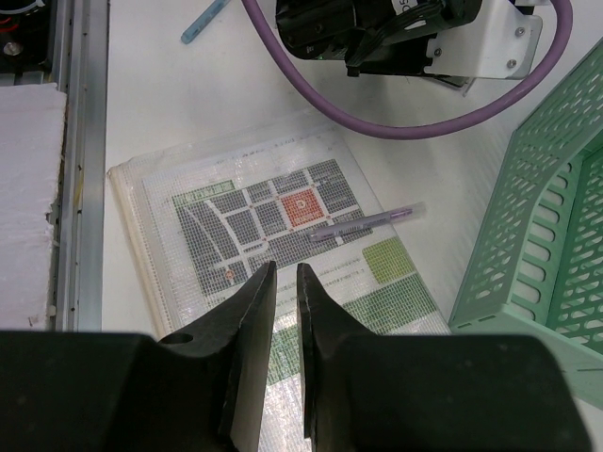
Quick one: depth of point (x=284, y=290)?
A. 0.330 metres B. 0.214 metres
A. 0.330 metres
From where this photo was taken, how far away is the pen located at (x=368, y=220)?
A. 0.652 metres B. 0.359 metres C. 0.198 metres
B. 0.359 metres
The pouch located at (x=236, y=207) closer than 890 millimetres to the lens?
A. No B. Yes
B. Yes
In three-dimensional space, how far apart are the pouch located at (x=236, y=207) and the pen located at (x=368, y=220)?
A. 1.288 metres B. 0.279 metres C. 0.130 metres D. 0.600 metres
C. 0.130 metres
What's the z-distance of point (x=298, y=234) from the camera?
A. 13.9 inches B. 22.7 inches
A. 13.9 inches
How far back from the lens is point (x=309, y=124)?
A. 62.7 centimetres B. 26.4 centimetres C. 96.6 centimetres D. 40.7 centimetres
D. 40.7 centimetres
